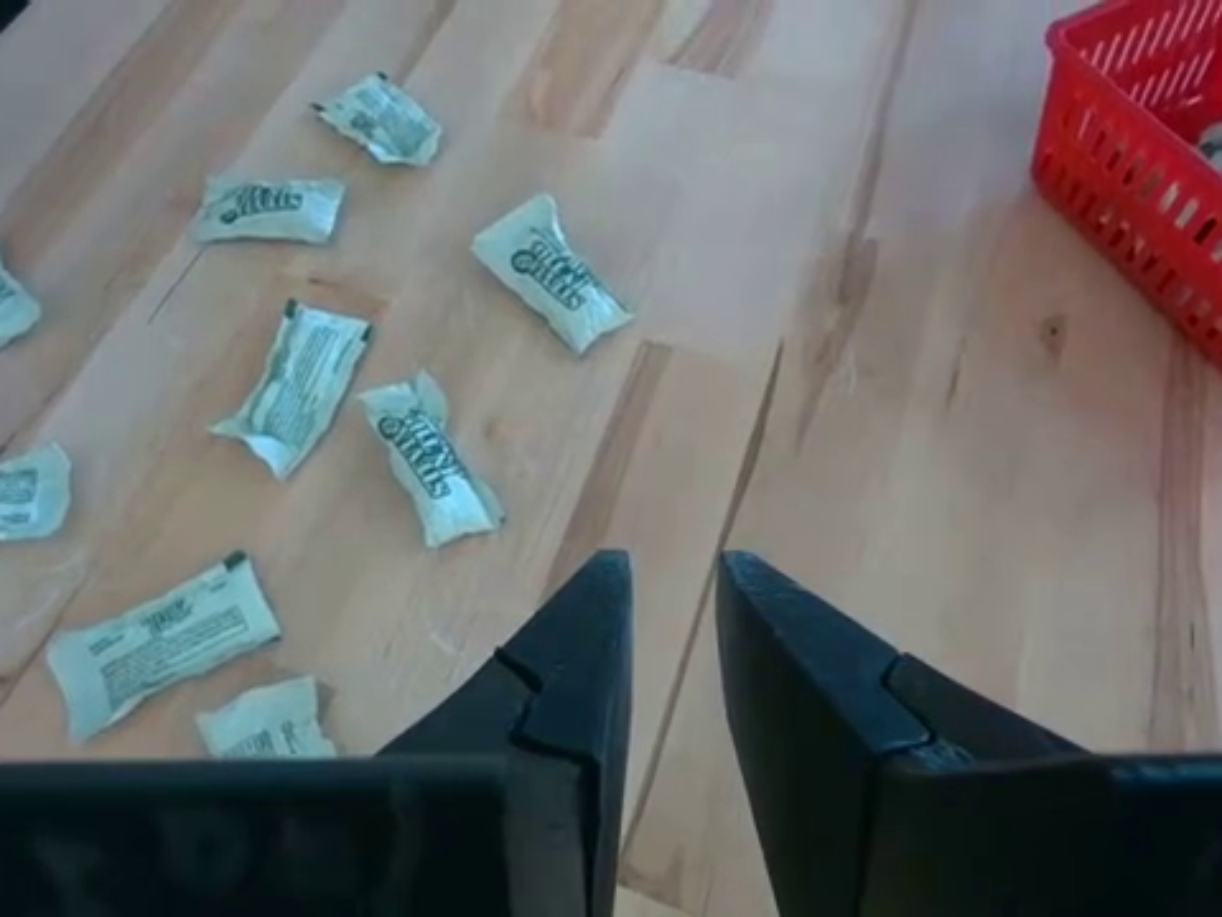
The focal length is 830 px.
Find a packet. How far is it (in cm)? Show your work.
Pixel: (459, 510)
Endpoints: (400, 385), (467, 534)
Apparent size = √((467 - 400)² + (534 - 385)²) = 163 px
Actual size ≈ 5.1 cm
Depth = focal length × actual size / apparent size = 830 × 5.1 / 163 = 26.0 cm
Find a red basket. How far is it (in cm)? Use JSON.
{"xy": [1167, 64], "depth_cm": 28.5}
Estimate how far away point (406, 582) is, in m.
0.240
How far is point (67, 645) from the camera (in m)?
0.232
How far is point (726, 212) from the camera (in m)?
0.295
